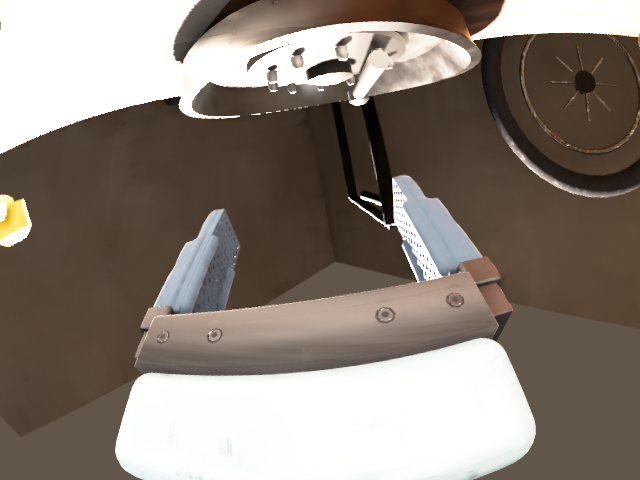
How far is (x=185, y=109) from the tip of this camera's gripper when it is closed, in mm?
278

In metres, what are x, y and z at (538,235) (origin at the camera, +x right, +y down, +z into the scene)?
(1.510, -0.031, 1.455)

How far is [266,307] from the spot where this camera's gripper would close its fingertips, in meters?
0.090

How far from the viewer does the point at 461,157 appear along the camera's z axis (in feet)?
5.569

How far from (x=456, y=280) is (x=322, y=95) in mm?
578

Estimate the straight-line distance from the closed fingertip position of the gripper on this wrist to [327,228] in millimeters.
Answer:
2851

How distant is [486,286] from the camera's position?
0.072m

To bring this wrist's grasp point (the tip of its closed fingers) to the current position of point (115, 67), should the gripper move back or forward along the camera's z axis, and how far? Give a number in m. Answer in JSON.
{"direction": "forward", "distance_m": 0.040}

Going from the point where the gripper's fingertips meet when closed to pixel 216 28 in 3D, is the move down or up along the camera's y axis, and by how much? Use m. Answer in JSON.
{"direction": "up", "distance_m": 0.179}

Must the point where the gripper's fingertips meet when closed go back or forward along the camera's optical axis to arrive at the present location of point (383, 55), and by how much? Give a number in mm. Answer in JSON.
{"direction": "forward", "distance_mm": 92}

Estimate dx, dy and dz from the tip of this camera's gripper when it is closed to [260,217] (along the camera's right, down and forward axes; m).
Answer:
(-0.529, -0.187, 2.243)

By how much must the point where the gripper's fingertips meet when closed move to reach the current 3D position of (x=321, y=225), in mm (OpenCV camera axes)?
(21, -141, 2778)

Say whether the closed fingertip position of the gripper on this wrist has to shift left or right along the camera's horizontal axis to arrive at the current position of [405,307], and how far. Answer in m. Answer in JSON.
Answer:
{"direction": "right", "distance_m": 0.025}

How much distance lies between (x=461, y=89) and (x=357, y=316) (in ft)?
6.582

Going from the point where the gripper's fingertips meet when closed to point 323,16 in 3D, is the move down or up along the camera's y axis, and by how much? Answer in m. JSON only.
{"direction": "up", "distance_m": 0.157}

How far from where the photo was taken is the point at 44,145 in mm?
1063

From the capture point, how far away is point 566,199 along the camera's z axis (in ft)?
4.026

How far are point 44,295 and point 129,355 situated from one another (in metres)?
0.828

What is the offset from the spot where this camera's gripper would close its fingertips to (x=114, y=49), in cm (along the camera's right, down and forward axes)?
(-18.9, -16.5, 0.6)

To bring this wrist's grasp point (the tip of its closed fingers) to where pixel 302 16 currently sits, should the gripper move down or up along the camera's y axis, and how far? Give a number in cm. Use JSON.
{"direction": "up", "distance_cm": 15.8}
